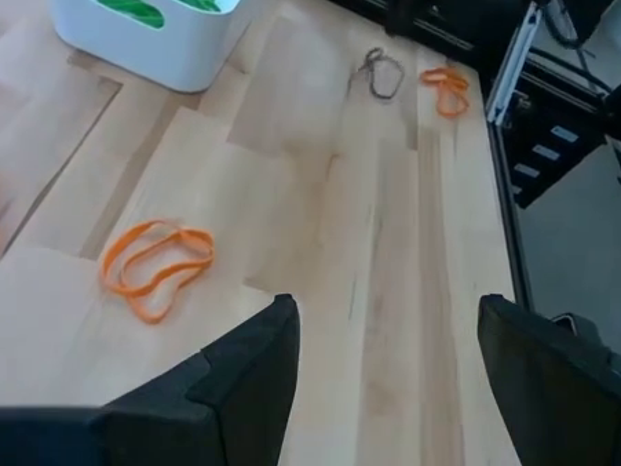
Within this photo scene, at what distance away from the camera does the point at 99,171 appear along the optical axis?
1.031ft

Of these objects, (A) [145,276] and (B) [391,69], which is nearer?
(A) [145,276]

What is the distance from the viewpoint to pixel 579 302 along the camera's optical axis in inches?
66.53

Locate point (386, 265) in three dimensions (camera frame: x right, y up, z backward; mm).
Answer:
(61, -26, -352)

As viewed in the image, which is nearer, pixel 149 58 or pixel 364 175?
pixel 149 58

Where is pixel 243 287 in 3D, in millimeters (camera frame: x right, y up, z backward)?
(-44, -36, -300)

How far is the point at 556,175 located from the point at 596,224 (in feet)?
5.52

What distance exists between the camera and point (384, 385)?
293mm

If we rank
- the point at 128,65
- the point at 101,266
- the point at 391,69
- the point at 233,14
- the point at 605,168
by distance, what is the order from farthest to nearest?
the point at 605,168 > the point at 391,69 > the point at 128,65 > the point at 233,14 > the point at 101,266

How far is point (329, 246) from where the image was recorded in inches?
13.53

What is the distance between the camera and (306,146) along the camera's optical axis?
1.304 ft

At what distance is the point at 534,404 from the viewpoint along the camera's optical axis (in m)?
0.08

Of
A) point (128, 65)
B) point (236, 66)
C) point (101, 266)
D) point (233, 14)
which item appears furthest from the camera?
point (236, 66)

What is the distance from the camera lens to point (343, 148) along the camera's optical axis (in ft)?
1.36

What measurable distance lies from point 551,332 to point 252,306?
0.760 ft

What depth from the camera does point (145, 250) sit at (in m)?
0.29

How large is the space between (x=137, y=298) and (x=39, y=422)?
9.86 inches

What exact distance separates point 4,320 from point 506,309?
25.3 cm

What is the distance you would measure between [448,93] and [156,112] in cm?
35.0

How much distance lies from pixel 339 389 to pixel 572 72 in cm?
66.3

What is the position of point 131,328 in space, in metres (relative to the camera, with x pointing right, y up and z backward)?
(-0.101, -0.055, -0.263)

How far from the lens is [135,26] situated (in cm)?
34.1

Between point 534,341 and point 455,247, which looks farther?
point 455,247
